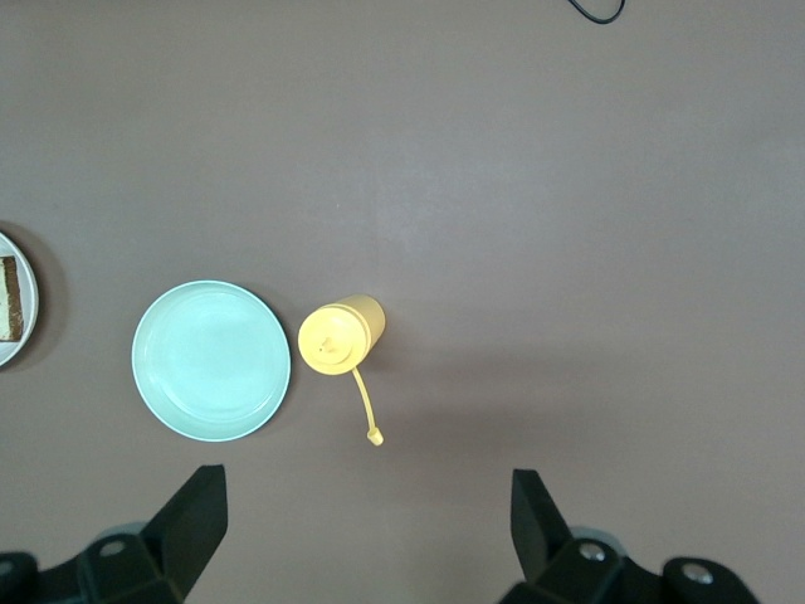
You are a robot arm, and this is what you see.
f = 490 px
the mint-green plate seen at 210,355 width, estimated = 0.20 m
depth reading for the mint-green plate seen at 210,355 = 0.61 m
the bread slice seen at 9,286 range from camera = 0.61 m
